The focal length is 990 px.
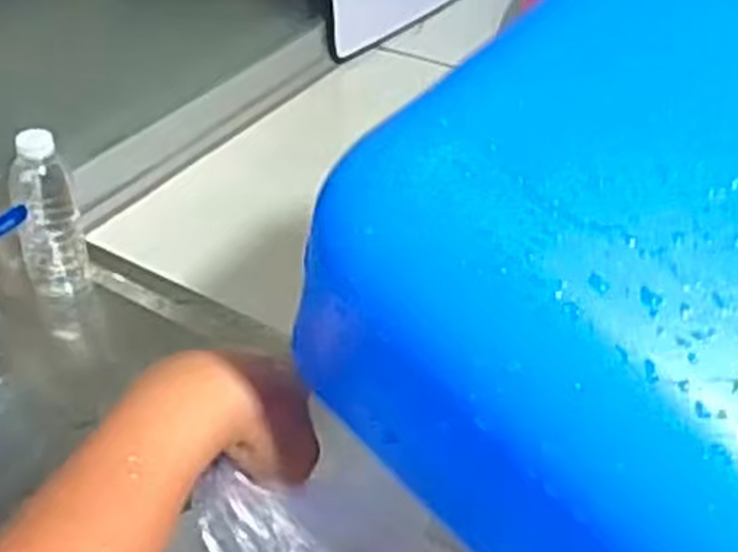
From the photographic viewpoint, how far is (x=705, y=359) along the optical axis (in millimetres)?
268

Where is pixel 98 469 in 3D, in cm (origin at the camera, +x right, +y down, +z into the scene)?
(-9.5, 6.8, 35.3)

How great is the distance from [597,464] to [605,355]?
3.0 centimetres

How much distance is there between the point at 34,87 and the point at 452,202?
87.8 centimetres

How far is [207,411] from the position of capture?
379 mm

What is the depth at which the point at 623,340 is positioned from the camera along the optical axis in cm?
27.1

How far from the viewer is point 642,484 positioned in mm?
270

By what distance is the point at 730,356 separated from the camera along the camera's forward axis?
0.27 meters

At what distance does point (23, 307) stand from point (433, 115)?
79.3 cm

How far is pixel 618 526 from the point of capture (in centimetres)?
27.5

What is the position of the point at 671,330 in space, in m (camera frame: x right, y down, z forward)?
(0.083, 0.015, 0.271)

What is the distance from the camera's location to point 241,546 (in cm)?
43.2

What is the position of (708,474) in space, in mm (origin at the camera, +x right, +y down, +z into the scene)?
(90, 52, 264)

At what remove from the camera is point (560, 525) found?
0.29 metres

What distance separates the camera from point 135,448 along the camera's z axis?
0.36m
